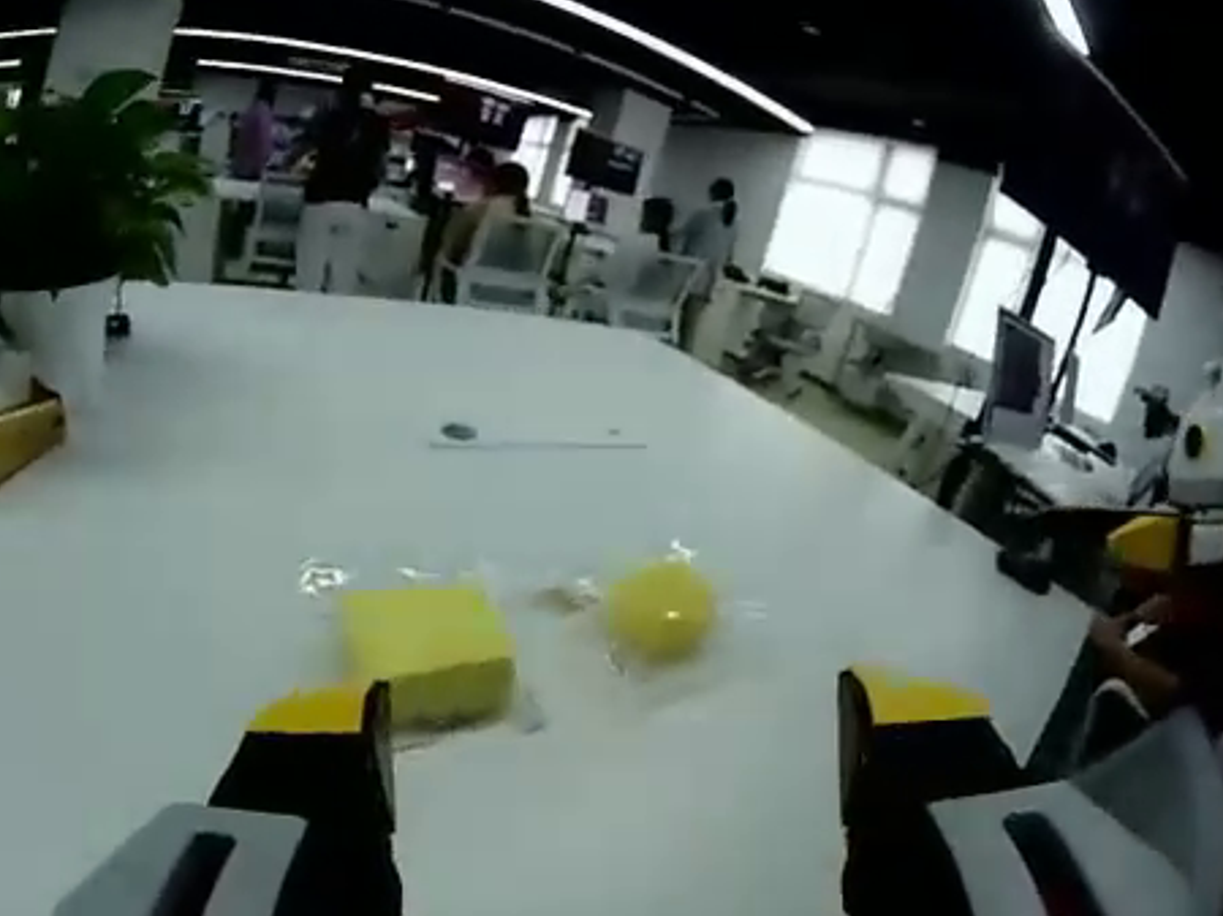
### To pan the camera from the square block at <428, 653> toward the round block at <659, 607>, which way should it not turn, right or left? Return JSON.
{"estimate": "left"}

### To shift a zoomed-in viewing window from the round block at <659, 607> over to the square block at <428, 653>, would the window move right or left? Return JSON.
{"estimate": "left"}

